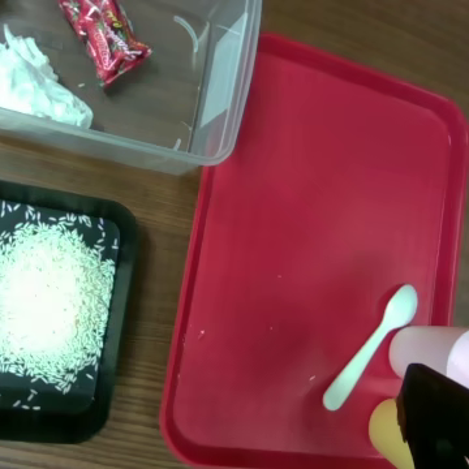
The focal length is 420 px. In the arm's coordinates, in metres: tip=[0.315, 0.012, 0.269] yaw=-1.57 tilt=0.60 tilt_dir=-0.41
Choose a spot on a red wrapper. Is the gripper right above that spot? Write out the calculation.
Red wrapper: pixel (98, 20)
Where the gripper would land: (112, 303)
Error right in the image ≈ -0.020 m
Error up in the image ≈ 0.235 m
Image right, in the arm's axes = (cos(yaw), sin(yaw)) = (cos(-1.57), sin(-1.57)) = (0.001, -1.000)
Image up, in the arm's axes = (-sin(yaw), cos(yaw)) = (1.000, 0.001)
Move = error right * image right + error up * image up = -0.020 * (0.001, -1.000) + 0.235 * (1.000, 0.001) = (0.235, 0.020) m
Target = tip + move = (0.315, 0.012) + (0.235, 0.020) = (0.550, 0.032) m
Length of the move = sqrt(0.235^2 + 0.020^2) = 0.236 m
Lined up (within 0.02 m)? 0.236 >= 0.02, so no
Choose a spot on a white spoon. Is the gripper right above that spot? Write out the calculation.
White spoon: pixel (401, 305)
Where the gripper would land: (112, 303)
Error right in the image ≈ 0.295 m
Error up in the image ≈ -0.006 m
Image right, in the arm's axes = (cos(yaw), sin(yaw)) = (cos(-1.57), sin(-1.57)) = (0.001, -1.000)
Image up, in the arm's axes = (-sin(yaw), cos(yaw)) = (1.000, 0.001)
Move = error right * image right + error up * image up = 0.295 * (0.001, -1.000) + (-0.006) * (1.000, 0.001) = (-0.006, -0.295) m
Target = tip + move = (0.315, 0.012) + (-0.006, -0.295) = (0.309, -0.283) m
Length of the move = sqrt((-0.006)^2 + (-0.295)^2) = 0.295 m
Lined up (within 0.02 m)? 0.295 >= 0.02, so no
